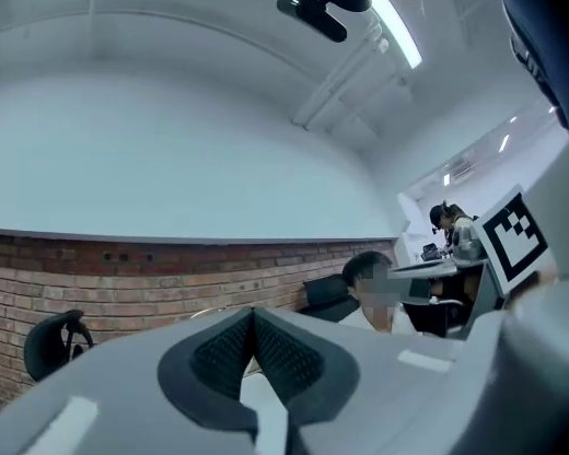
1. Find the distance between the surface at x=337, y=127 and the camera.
232.1 centimeters
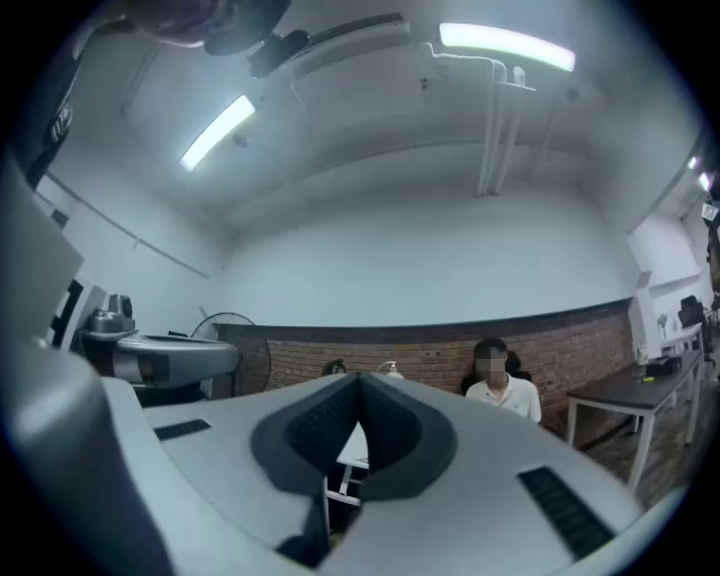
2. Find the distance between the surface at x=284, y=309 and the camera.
174.0 centimeters
